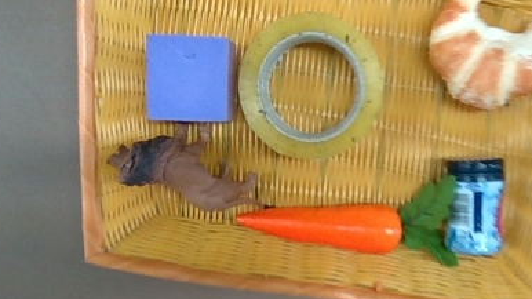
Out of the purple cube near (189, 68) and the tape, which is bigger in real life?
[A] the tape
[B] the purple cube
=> [A] the tape
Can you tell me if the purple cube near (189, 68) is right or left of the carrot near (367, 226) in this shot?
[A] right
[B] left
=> [B] left
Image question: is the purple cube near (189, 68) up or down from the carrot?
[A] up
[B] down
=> [A] up
